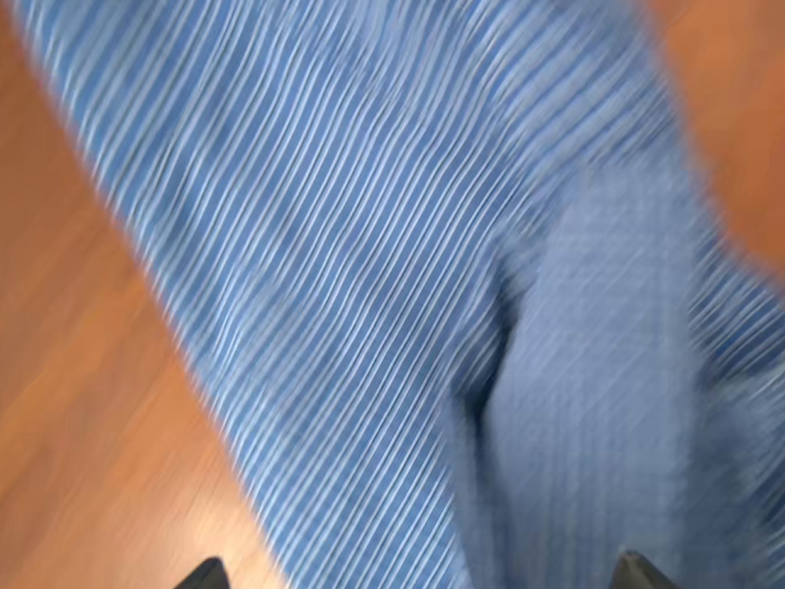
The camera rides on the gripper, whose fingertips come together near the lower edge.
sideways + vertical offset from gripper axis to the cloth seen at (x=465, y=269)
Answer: Translate 2 centimeters right and 3 centimeters up.
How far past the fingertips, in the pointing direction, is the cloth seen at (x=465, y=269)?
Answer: Roughly 12 centimeters.
